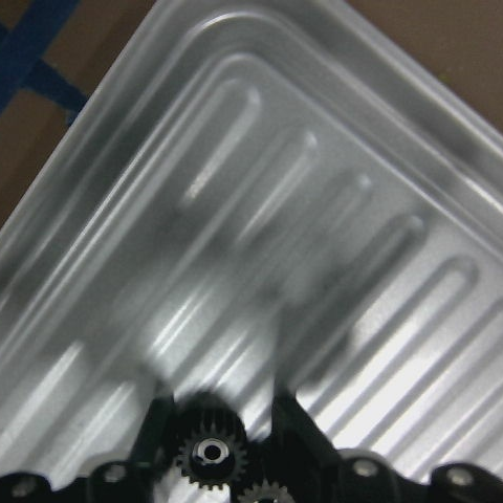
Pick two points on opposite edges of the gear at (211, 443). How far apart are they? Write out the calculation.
Actual size ~ 1.9 cm
Edges: (179, 440), (245, 447)
Apparent size = sqrt((245 - 179)**2 + (447 - 440)**2) = 66 px
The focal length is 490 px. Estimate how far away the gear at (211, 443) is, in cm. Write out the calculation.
Depth = focal length * actual size / apparent size = 490 * 1.9 / 66 = 14.1 cm
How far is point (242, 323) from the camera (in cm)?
14.5
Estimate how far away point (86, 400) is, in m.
0.15
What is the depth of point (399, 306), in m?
0.14
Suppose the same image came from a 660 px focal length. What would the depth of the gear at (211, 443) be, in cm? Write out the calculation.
Depth = focal length * actual size / apparent size = 660 * 1.9 / 66 = 19.0 cm
